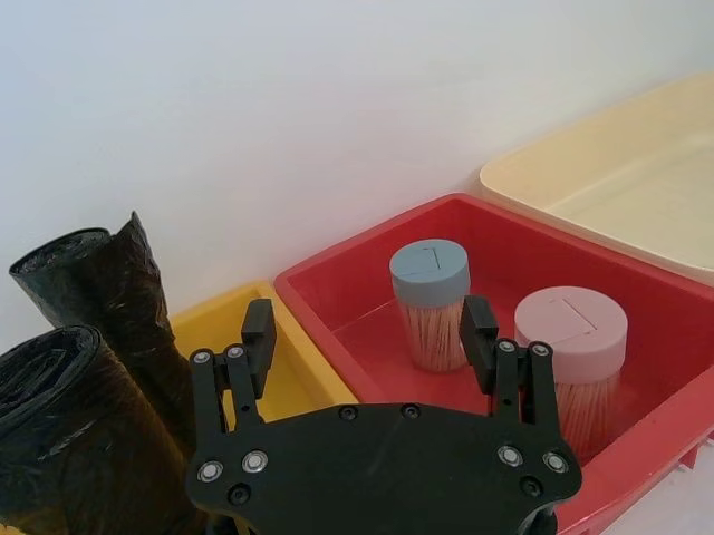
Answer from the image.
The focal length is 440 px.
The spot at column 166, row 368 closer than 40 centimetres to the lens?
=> Yes.
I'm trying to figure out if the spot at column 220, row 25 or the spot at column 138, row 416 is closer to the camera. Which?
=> The spot at column 138, row 416.
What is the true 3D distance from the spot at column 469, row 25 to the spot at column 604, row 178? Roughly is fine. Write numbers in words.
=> Twenty-four centimetres.
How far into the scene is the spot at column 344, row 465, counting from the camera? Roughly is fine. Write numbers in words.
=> Eleven centimetres.
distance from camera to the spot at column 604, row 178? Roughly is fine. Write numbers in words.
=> Forty-nine centimetres.
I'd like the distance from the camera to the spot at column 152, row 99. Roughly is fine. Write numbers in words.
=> Twenty-seven centimetres.
